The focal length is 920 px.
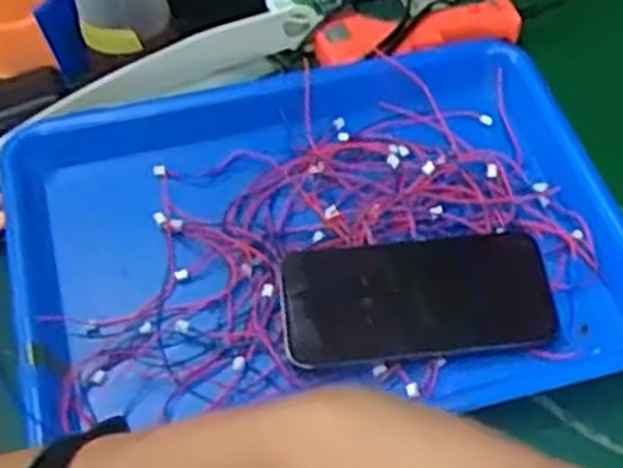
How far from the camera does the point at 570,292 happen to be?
50.3 cm

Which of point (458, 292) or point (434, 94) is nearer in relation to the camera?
point (458, 292)

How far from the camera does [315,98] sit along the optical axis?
0.586 metres

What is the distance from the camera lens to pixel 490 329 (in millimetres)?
479

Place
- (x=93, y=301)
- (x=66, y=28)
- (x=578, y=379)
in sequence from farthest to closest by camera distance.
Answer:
1. (x=66, y=28)
2. (x=93, y=301)
3. (x=578, y=379)

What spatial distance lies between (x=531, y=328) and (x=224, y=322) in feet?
0.542

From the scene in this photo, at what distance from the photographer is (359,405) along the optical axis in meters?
0.257

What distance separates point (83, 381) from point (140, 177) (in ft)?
0.461

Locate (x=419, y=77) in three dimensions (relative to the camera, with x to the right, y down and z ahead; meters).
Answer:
(0.069, -0.099, 0.584)

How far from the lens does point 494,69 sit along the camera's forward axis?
0.590m

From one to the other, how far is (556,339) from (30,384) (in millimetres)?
272

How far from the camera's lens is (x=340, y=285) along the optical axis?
1.645ft

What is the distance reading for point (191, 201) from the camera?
21.65 inches

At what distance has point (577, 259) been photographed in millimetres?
512

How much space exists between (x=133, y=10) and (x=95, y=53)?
1.72 inches

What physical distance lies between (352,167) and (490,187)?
0.084 m

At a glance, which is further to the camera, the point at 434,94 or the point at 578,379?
the point at 434,94

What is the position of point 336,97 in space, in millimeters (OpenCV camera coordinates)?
(16, -87, 587)

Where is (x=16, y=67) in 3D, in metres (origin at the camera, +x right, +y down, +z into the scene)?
(-0.213, -0.120, 0.680)

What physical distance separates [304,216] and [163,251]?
8.4 cm

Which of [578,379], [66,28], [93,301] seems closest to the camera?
[578,379]

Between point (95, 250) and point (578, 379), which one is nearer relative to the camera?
point (578, 379)

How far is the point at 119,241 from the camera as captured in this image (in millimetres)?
527
